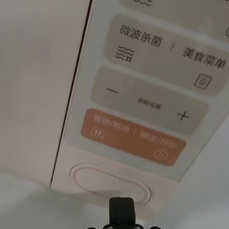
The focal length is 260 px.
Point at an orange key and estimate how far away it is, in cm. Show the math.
Pixel: (128, 139)
Edges: (83, 121), (179, 155)
Size in the image = √((179 - 83)² + (155 - 121)²) = 102 px
True size ≈ 5.9 cm
Distance = focal length × true size / size in the image = 260 × 5.9 / 102 = 15.0 cm
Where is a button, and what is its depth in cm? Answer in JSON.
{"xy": [110, 182], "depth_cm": 17.6}
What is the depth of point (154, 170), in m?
0.16
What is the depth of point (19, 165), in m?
0.19
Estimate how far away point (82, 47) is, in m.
0.12
